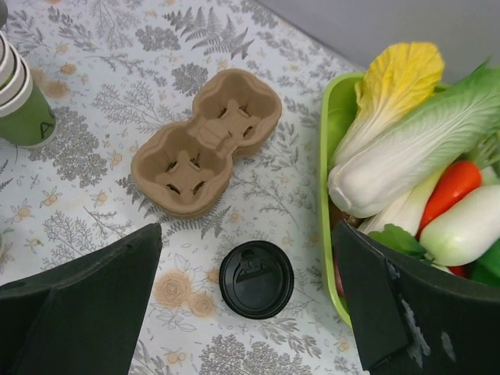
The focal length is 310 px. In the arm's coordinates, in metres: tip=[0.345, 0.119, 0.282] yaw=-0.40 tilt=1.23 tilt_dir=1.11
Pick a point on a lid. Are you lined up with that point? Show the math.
Lid: pixel (256, 279)
Where the gripper would land if lowered straight down: (219, 273)
Gap right in the picture ≈ 0.046 m
Gap up in the picture ≈ -0.007 m
Picture right, in the arm's axes = (cos(yaw), sin(yaw)) = (cos(-0.40), sin(-0.40)) = (0.921, -0.389)
Picture up, in the arm's axes = (-sin(yaw), cos(yaw)) = (0.389, 0.921)
Move = gap right · picture right + gap up · picture up = 0.046 · (0.921, -0.389) + (-0.007) · (0.389, 0.921) = (0.040, -0.024) m
New position = tip + move = (0.345, 0.119) + (0.040, -0.024) = (0.385, 0.095) m
Distance to move = √(0.040² + (-0.024)²) = 0.047 m
Lined up (within 0.02 m)? 0.047 ≥ 0.02, so no
